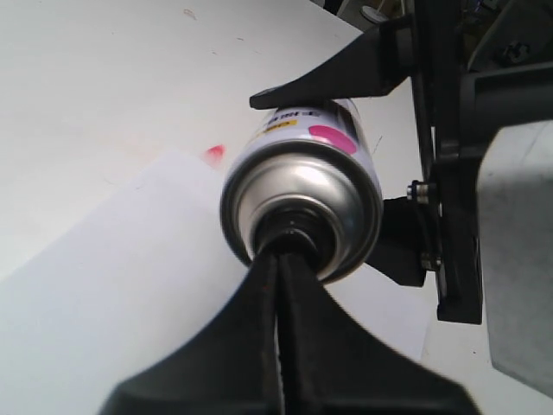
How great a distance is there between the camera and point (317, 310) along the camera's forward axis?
0.085 meters

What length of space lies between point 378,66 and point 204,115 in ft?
0.846

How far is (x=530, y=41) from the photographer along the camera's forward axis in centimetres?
276.0

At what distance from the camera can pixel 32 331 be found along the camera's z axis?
205 millimetres

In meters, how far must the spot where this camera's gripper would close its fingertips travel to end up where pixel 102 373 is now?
0.132

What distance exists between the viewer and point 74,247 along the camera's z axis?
24.4cm

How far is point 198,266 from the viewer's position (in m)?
0.267

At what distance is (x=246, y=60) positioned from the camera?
48.8cm

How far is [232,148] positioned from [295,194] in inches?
9.44

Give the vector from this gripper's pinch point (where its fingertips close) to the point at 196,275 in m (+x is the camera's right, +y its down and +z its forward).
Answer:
(-0.050, 0.022, 0.143)

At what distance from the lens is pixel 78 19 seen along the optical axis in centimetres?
41.3

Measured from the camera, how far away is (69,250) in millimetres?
242

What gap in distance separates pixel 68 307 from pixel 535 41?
3.198 metres

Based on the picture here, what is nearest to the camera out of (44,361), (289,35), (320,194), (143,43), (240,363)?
(240,363)

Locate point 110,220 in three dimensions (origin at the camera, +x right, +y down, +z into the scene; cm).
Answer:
(-10.2, 2.0, 26.6)

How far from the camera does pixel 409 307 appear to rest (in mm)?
310

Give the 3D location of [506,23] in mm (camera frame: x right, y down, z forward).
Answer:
(1622, -1150, 3006)

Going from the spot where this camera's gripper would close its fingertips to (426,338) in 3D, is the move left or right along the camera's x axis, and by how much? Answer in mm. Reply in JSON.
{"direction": "right", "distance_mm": 103}

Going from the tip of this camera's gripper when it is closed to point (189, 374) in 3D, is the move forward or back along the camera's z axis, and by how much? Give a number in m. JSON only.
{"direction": "back", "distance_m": 0.060}

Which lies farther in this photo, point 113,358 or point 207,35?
point 207,35

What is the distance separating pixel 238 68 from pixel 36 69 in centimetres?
19.9

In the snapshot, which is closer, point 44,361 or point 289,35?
point 44,361

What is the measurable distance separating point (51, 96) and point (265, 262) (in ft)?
0.941

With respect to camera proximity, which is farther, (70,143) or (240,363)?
(70,143)

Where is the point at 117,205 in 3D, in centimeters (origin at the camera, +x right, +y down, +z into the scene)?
(-10.1, 1.1, 27.6)

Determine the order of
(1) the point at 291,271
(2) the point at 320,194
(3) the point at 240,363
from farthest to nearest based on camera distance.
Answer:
(2) the point at 320,194 → (1) the point at 291,271 → (3) the point at 240,363
